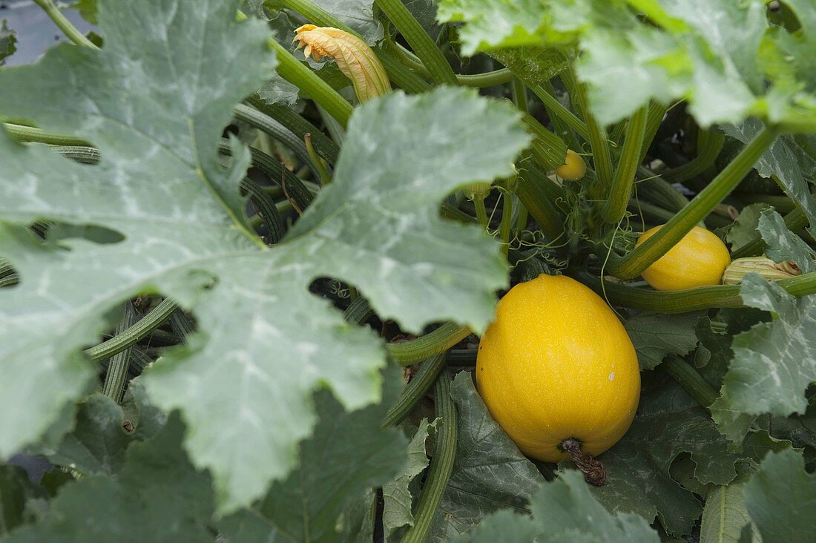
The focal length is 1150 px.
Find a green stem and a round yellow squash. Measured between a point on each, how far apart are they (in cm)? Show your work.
Green stem: at (692, 211), depth: about 98.9 cm
Round yellow squash: at (557, 368), depth: about 107.9 cm
Offset in the image plane: about 17.7 cm
Depth offset = 107.9 - 98.9 = 9.0 cm
Total distance = sqrt(offset in the image plane^2 + depth offset^2) = sqrt(17.7^2 + 9.0^2) = 19.9 cm
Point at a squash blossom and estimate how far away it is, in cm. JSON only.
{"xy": [346, 58], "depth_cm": 105.5}
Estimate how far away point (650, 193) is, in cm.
141.1
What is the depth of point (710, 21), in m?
0.884
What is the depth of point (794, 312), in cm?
102.3
